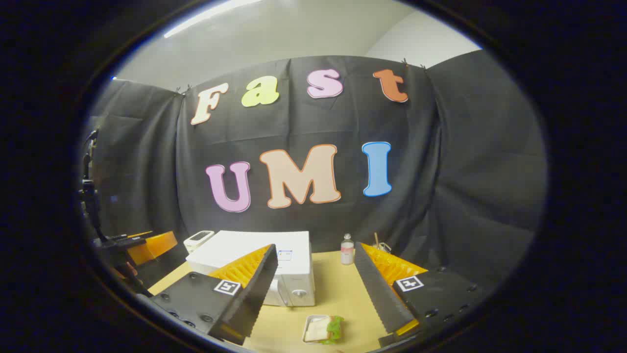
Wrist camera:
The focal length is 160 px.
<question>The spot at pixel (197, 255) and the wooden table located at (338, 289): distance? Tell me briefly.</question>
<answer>Just about 56.1 cm.</answer>
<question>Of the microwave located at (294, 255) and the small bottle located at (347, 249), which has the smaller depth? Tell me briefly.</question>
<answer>The microwave is in front.</answer>
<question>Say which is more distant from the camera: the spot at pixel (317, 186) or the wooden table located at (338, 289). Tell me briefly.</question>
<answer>My answer is the spot at pixel (317, 186).</answer>
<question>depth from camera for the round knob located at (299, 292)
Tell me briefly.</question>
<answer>I'd say 34.8 cm.</answer>
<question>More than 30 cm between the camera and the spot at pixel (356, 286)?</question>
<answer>yep</answer>
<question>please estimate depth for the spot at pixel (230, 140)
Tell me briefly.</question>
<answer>Estimated at 70.3 cm.</answer>
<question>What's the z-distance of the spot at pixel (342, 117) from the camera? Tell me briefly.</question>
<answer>69.4 cm or so.</answer>
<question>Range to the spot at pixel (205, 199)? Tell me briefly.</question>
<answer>74.9 cm from the camera.</answer>
